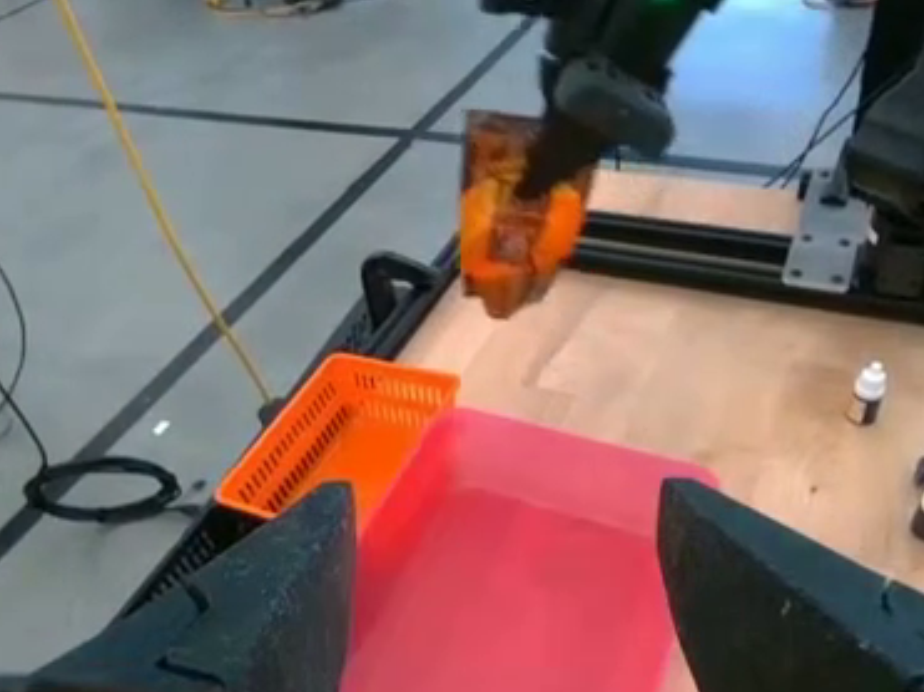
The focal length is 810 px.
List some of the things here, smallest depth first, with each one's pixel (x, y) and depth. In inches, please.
- small dropper bottle: [870, 387], 21.4 in
- orange plastic basket: [357, 421], 24.4 in

